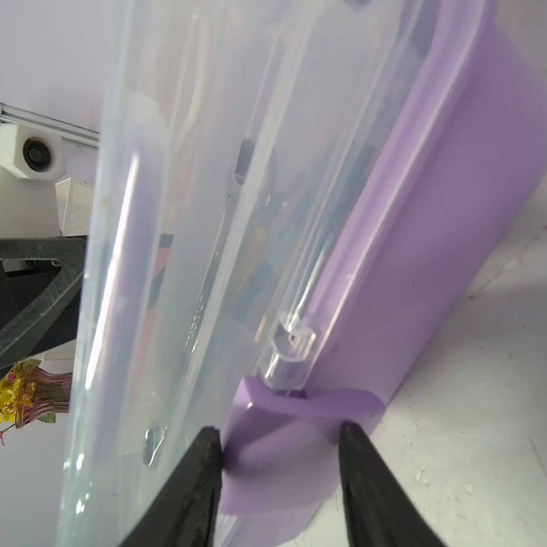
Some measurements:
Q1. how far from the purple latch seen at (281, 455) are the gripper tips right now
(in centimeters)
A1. It measures 0.4 centimeters.

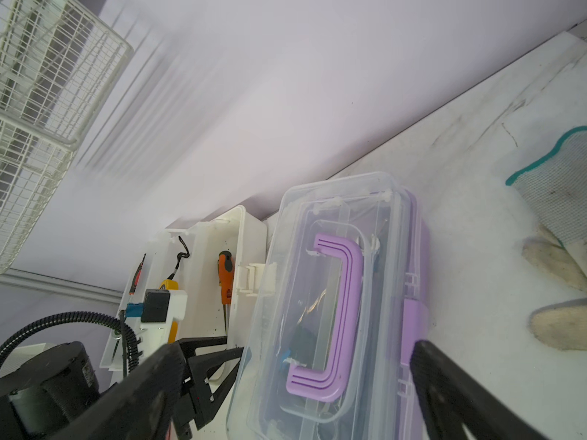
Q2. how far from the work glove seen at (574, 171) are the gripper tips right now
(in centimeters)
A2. It measures 26.9 centimeters.

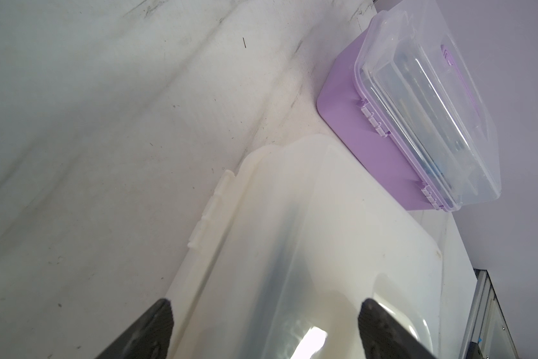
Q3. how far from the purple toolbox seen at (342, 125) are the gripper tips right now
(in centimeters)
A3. It measures 26.0 centimeters.

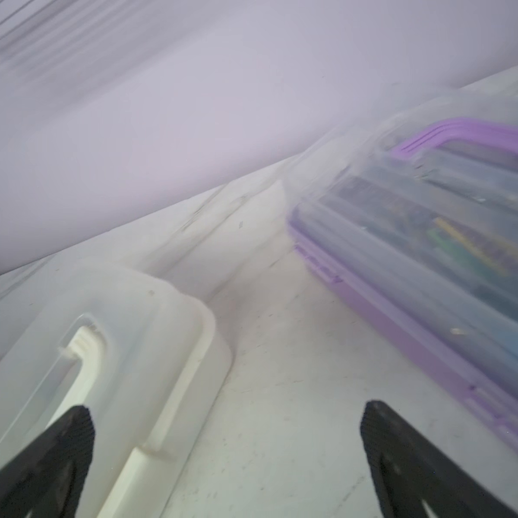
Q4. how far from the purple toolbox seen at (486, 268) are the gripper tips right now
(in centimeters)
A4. It measures 15.3 centimeters.

